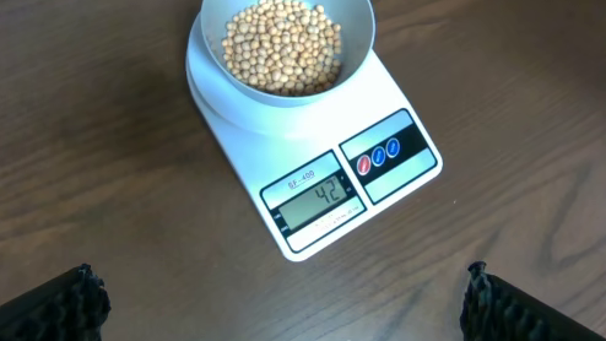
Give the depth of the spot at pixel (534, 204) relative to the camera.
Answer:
35.3 cm
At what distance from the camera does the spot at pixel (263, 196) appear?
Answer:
30.1 cm
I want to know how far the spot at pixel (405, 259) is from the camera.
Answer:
32.7 cm
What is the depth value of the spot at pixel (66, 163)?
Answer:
30.7 cm
